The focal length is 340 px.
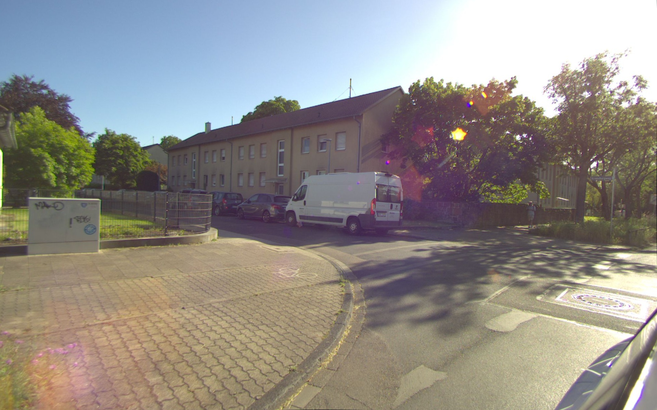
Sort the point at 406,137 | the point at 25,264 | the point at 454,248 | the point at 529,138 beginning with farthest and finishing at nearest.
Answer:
the point at 406,137
the point at 529,138
the point at 454,248
the point at 25,264

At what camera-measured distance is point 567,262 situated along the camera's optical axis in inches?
323

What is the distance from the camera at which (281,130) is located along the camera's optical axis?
1207 inches

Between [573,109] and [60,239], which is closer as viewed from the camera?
[60,239]

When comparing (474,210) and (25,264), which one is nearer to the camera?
(25,264)

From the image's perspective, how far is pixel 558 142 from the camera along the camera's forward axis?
1888 cm

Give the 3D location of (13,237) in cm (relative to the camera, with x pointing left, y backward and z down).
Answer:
(711, -778, 81)

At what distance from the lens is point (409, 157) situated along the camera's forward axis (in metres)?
29.0

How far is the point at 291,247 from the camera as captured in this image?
9537 mm

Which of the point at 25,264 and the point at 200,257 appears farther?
the point at 200,257

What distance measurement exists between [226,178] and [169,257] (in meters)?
31.9

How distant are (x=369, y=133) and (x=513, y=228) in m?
11.2

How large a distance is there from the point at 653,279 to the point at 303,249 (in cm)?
753

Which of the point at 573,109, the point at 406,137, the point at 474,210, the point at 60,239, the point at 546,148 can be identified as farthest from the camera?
the point at 406,137

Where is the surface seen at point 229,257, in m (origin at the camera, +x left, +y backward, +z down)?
(2.10, -7.52, 1.20)

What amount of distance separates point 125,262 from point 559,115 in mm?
19218

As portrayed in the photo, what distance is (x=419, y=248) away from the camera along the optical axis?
32.9ft

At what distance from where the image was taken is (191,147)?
144 ft

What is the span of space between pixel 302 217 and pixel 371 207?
4.02 m

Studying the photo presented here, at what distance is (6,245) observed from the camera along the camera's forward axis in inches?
282

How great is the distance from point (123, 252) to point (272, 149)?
25032mm

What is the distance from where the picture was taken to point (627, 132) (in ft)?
53.9

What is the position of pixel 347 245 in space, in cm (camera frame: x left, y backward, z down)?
(-73, -1048, 131)
